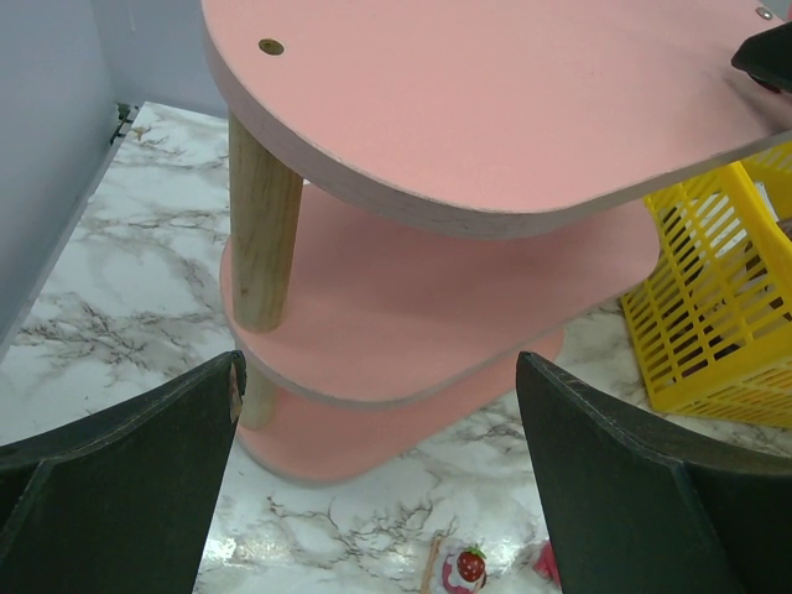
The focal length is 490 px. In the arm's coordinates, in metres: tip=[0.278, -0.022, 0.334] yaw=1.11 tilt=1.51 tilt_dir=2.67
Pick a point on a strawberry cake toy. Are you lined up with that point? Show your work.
Strawberry cake toy: pixel (454, 568)
Where the gripper would land if it went straight down: (291, 546)
Error right in the picture ≈ 0.122 m
Error up in the picture ≈ -0.019 m
Picture right, in the arm's axes = (cos(yaw), sin(yaw)) = (cos(1.11), sin(1.11)) = (0.445, 0.896)
Picture up, in the arm's axes = (-sin(yaw), cos(yaw)) = (-0.896, 0.445)
Move = error right * picture right + error up * picture up = 0.122 * (0.445, 0.896) + (-0.019) * (-0.896, 0.445) = (0.071, 0.101) m
Goal = tip + move = (0.278, -0.022) + (0.071, 0.101) = (0.349, 0.079) m
Length of the move = sqrt(0.071^2 + 0.101^2) = 0.123 m
Lined up (within 0.02 m)? 0.123 >= 0.02, so no
